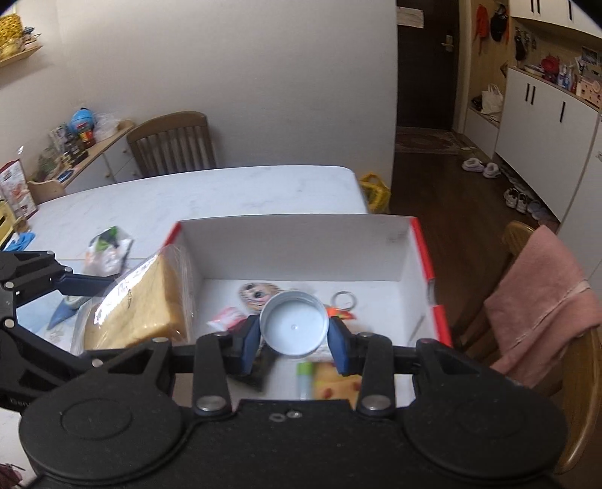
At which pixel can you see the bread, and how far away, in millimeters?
[147, 305], 170 millimeters

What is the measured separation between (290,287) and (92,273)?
32.6 cm

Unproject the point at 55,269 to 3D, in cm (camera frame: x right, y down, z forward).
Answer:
(-18.2, 0.9, 15.3)

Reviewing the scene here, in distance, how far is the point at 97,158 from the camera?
908 millimetres

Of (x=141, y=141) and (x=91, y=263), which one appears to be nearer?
(x=91, y=263)

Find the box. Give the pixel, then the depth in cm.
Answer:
[301,248], 32.8 cm

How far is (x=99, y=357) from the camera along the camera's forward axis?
12.1cm

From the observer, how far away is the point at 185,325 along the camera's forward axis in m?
0.164

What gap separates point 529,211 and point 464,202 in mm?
559

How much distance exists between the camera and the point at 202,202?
1.759 ft

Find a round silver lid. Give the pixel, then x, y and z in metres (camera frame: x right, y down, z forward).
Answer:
(294, 324), at (-0.001, 0.035, 0.147)

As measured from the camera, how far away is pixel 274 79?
1019 millimetres

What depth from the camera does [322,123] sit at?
116.4 centimetres

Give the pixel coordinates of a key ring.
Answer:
(343, 300)

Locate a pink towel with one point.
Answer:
(542, 301)

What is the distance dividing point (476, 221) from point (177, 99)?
182.2 cm

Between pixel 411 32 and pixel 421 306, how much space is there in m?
2.806

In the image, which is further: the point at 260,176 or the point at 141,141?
the point at 141,141

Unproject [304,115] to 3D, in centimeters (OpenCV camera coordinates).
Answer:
(3.8, -63.5, 113.7)

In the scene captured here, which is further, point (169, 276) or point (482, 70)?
point (482, 70)

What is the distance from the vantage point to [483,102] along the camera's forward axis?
186.3 centimetres

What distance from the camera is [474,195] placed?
170.2 centimetres
